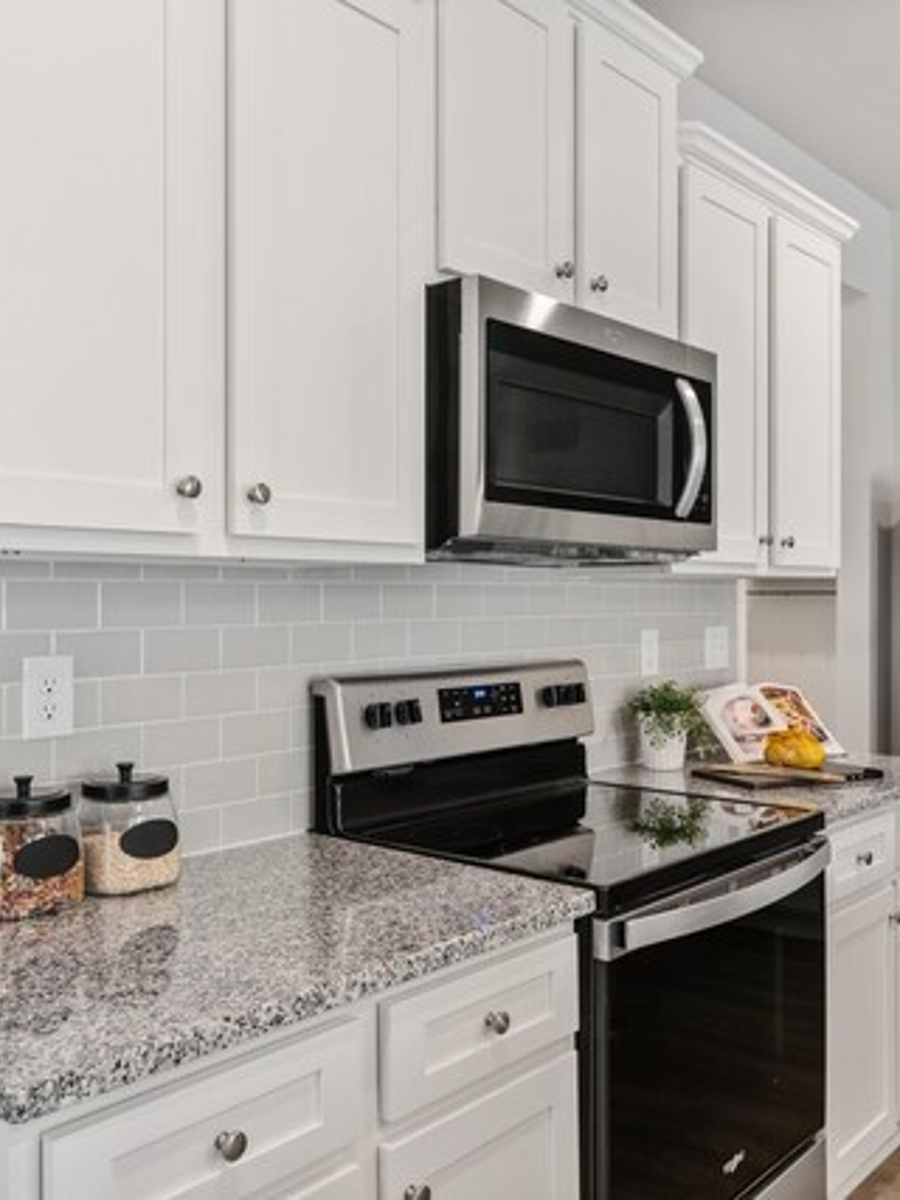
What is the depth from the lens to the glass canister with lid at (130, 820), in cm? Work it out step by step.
Opposite edges: (129, 761), (129, 895)
Real size across the view ≈ 18.7 cm
Size in pixels = 895 - 761 = 134 px
Focal length ≈ 1110 px
Distance = focal length * real size / size in pixels = 1110 * 18.7 / 134 = 154.9 cm
